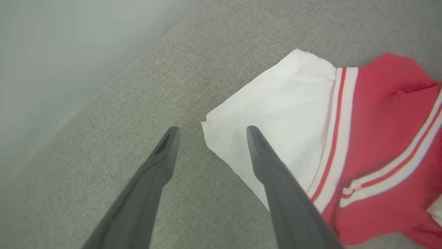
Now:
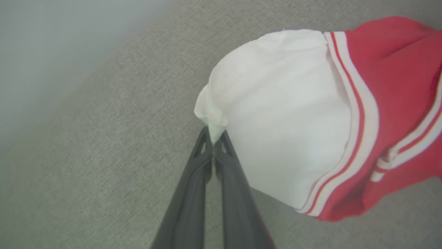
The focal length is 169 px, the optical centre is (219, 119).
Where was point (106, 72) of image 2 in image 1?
[78, 132]
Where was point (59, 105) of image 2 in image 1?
[32, 166]
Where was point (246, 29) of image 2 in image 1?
[216, 90]
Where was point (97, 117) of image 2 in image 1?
[68, 183]
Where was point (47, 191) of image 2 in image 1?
out of view
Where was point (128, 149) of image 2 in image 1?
[100, 220]
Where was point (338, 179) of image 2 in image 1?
out of view
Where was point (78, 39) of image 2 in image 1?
[54, 80]
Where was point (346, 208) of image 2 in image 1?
out of view
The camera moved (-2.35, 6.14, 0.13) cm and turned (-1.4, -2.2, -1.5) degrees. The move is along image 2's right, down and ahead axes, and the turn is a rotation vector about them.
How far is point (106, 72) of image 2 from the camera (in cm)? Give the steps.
Match in image 1: (78, 132)
Lens distortion: small
With the camera's turn undone = (78, 132) rotated by (1.4, 2.2, 1.5) degrees = (89, 124)
Shift in y = 124 - 72 = 52 px
Pixels from centre = 124 - 119 = 5 px
Depth = (focal length · move down - pixels from centre · move ahead) / shift = (169 · 6.14 - 5 · 0.13) / 52 = (1037.66 - 0.65) / 52 = 1037.01 / 52 = 19.9 cm
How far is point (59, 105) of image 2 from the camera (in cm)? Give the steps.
Match in image 1: (32, 166)
Lens distortion: too large to triangulate
Depth ≈ 19.6 cm
